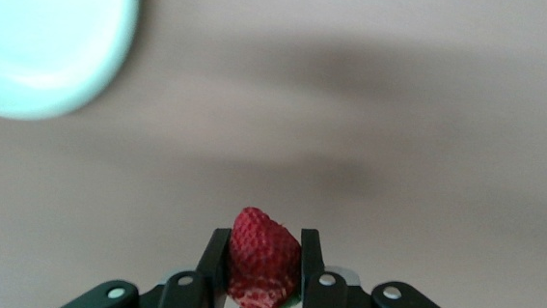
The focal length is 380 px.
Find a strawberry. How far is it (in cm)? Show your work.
Pixel: (264, 252)
Opposite edges: (229, 260), (299, 263)
Apparent span = √((299 − 229)² + (263 − 260)²) = 70 px
True span ≈ 2.6 cm
Depth = focal length × true span ÷ apparent span = 380 × 2.6 ÷ 70 = 14.1 cm
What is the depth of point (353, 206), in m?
0.272
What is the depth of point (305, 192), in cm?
27.4
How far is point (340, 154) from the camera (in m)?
0.262
